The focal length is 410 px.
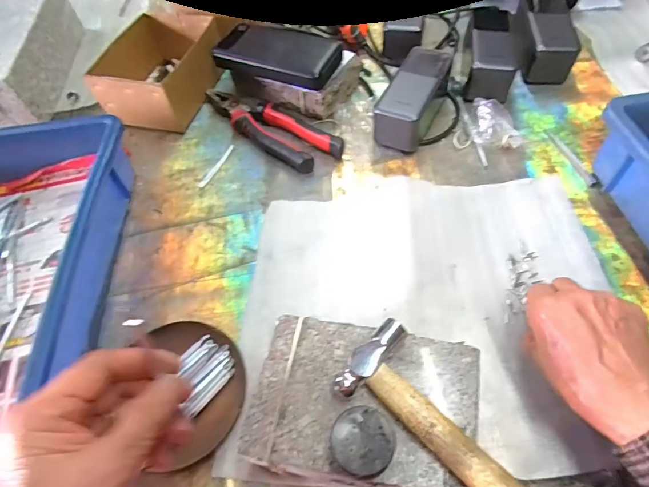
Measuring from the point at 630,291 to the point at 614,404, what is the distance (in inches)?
6.37

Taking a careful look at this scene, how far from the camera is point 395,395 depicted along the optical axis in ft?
0.852

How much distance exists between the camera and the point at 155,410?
0.213 meters

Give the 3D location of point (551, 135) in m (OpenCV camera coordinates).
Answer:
(0.263, -0.126, 0.477)

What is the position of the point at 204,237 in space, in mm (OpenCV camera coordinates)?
(-127, -6, 434)

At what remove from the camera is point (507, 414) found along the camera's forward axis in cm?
31.7

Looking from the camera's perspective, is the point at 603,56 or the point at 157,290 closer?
the point at 157,290

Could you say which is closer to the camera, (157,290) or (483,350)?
(483,350)

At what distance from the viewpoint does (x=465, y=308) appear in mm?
367

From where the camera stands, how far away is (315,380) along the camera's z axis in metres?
0.284

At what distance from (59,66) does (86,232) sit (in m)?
0.375

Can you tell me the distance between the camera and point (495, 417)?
0.317m

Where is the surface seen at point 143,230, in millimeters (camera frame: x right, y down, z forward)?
(-197, -15, 447)

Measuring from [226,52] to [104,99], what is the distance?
0.162m

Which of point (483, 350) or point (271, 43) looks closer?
point (483, 350)

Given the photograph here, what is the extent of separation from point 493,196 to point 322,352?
0.256 meters

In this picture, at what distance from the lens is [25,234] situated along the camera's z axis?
1.463 ft

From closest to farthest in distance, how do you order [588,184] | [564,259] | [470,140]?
[564,259] < [588,184] < [470,140]

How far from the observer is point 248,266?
0.410 m

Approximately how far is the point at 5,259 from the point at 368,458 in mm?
416

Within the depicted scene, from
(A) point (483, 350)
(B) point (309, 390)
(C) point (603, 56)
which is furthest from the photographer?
(C) point (603, 56)

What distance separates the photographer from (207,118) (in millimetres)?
540

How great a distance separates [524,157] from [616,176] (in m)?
0.093
